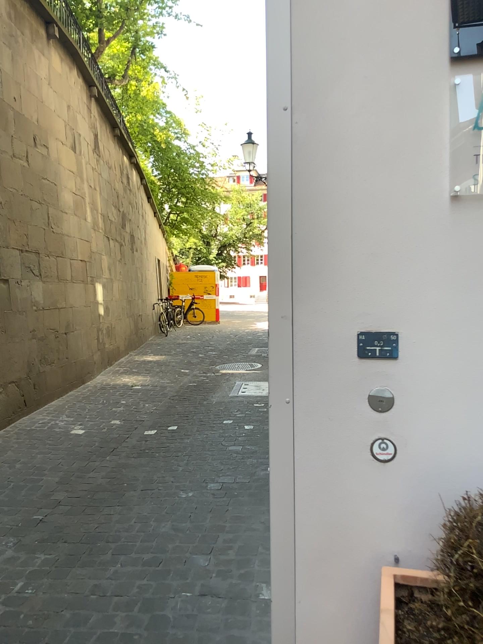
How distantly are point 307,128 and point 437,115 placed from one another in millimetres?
346

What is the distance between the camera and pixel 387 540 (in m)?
1.50

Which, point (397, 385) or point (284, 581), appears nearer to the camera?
point (397, 385)

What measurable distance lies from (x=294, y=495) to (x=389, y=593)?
0.38 meters

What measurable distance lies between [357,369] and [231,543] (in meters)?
1.49

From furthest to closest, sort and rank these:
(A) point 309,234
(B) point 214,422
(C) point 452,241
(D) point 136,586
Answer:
(B) point 214,422 > (D) point 136,586 > (A) point 309,234 > (C) point 452,241

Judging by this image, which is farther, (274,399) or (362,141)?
(274,399)

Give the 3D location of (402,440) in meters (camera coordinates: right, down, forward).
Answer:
(0.44, 0.33, 1.48)

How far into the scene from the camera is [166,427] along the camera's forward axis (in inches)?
185

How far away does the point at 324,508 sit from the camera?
1544 millimetres

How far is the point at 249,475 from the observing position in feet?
11.4

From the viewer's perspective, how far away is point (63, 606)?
2197 mm

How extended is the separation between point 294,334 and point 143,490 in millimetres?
2184

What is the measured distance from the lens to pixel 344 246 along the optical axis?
1.49m

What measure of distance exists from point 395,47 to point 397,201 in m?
0.41

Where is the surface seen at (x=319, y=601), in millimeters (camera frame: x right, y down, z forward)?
(225, 822, 1562)

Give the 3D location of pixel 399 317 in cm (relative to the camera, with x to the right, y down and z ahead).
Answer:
(43, -1, 146)

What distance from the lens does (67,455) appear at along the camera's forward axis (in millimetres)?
4031

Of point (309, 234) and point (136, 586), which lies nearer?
point (309, 234)

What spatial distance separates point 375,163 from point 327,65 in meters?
0.31

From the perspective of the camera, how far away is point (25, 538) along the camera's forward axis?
9.10ft

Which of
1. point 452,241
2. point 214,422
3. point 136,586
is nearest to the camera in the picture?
point 452,241

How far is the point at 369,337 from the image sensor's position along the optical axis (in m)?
1.48
